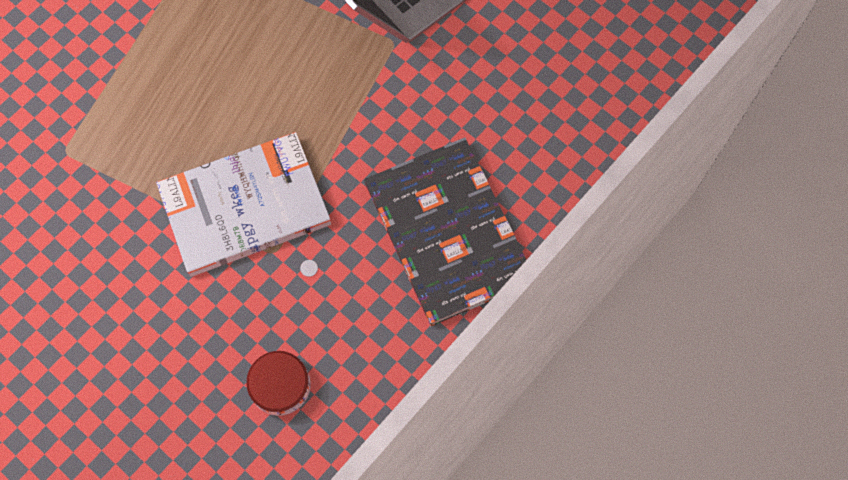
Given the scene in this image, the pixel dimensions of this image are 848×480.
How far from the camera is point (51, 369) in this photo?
5.026 ft

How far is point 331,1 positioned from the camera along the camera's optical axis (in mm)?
1718

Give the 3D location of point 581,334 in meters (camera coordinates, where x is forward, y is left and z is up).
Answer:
(2.338, -0.336, -0.202)

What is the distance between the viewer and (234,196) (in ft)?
5.210

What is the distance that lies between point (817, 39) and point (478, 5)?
1194 mm

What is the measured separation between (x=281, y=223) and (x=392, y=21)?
1.210ft

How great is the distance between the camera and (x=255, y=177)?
1.597m

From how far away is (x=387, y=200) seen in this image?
5.215 ft

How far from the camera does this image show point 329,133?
5.399ft

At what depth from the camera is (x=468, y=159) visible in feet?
5.281

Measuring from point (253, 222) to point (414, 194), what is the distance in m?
0.236

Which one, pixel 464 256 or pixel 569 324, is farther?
pixel 569 324

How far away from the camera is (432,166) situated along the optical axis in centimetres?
160.6

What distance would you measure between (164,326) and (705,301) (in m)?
1.267

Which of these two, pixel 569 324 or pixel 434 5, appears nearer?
pixel 434 5

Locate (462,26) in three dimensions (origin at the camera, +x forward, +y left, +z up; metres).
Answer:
(1.703, -0.060, 0.332)

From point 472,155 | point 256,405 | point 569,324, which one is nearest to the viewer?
point 256,405
